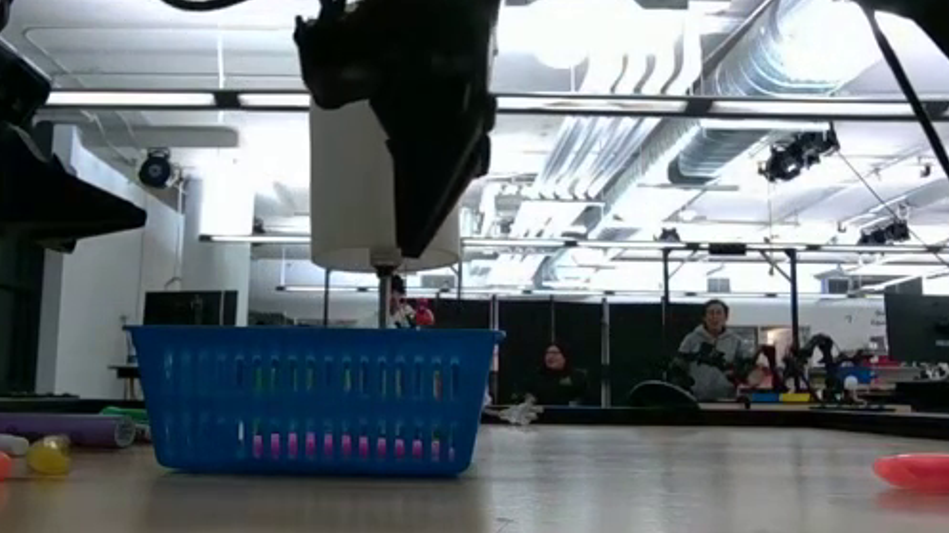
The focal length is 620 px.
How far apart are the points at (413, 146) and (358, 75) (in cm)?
6.4
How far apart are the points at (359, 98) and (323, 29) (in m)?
0.064
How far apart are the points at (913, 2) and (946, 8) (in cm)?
1.8
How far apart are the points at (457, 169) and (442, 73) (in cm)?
4.9
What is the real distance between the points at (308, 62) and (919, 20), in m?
0.381
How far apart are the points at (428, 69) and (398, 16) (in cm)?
4.0
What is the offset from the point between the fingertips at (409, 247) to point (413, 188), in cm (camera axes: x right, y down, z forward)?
0.3, -2.9, -1.9
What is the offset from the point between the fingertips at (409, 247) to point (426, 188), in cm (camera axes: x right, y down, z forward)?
1.0, -2.9, -2.0
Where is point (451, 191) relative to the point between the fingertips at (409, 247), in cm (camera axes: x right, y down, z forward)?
2.4, -3.5, 1.4
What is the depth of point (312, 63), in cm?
34.6
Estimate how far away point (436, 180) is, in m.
0.335
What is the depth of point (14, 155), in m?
0.357
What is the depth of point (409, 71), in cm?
32.5
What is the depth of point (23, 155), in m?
0.358
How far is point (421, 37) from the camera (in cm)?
26.9
